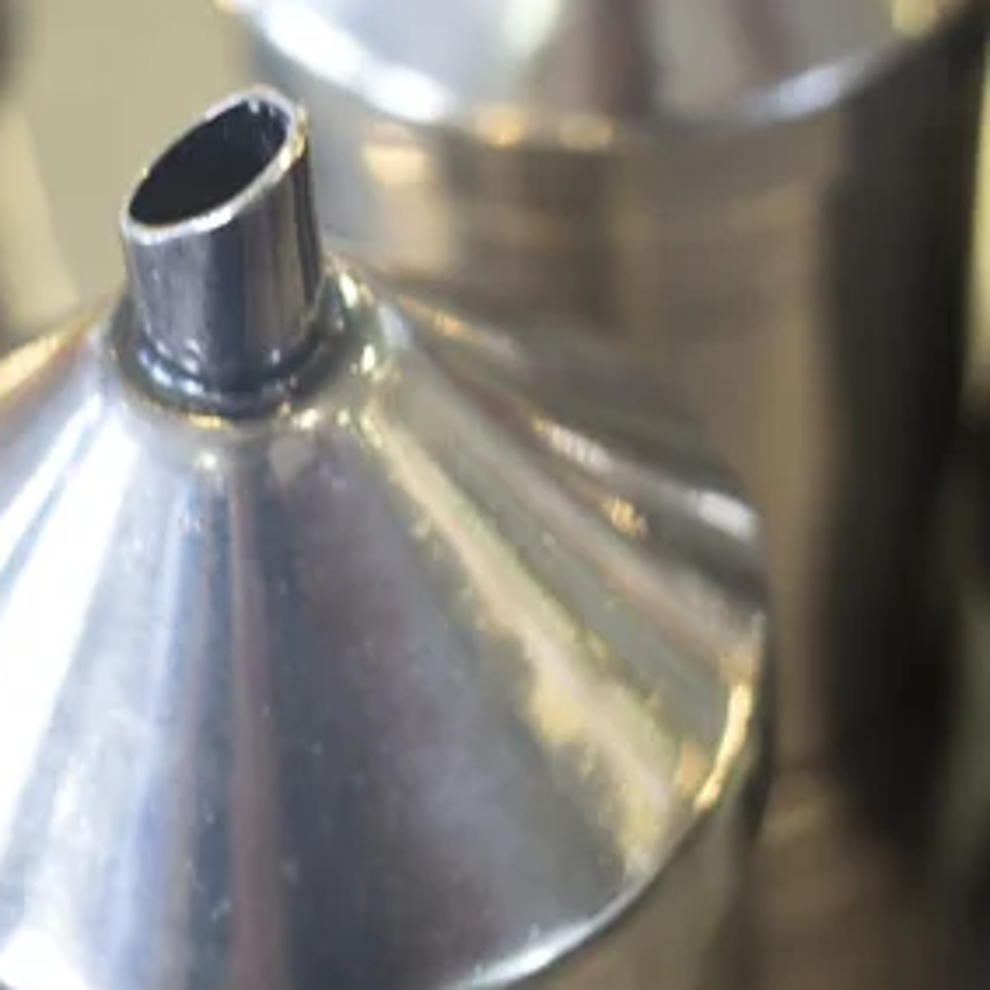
how big is the metal spout at pixel column 229, row 246 lengthwise
Give it in m. -> 0.023 meters
To grasp the metal spout at pixel column 229, row 246, what opening width is needed in m? -> 0.015 meters
please estimate depth for the dispenser lid at pixel column 288, row 680
Give it in m. -> 0.307 meters
Tell me the distance from the viewpoint to the metal spout at pixel column 229, row 246. Give it in m. -> 0.299 meters
